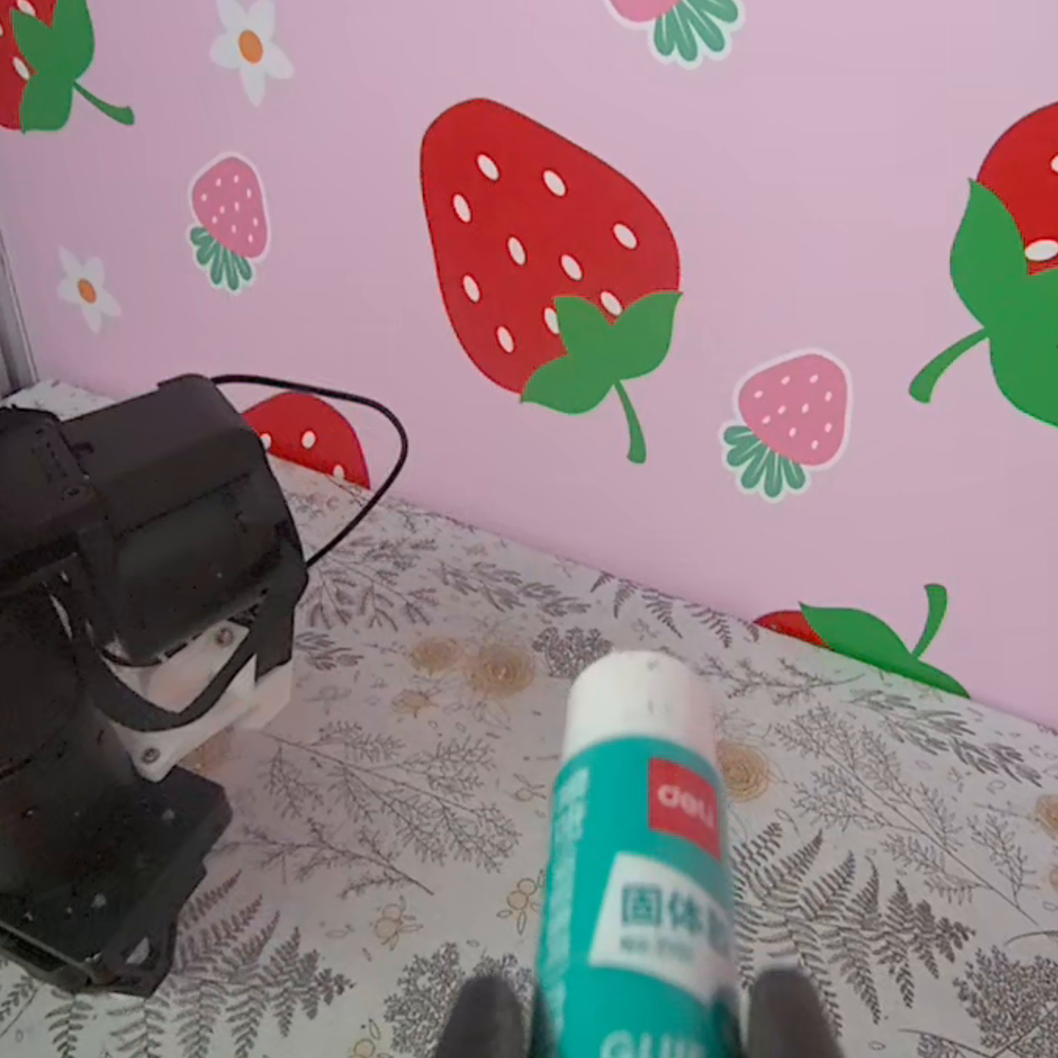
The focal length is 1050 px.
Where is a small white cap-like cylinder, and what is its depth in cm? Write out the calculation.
Location: (640, 694)
Opposite edges: (566, 705), (710, 708)
Apparent size = √((710 − 566)² + (708 − 705)²) = 144 px
Physical size ≈ 1.5 cm
Distance from the camera = focal length × physical size ÷ apparent size = 1050 × 1.5 ÷ 144 = 10.9 cm
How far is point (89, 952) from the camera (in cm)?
33.0
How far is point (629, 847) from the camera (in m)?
0.092
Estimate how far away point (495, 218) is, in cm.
61.3
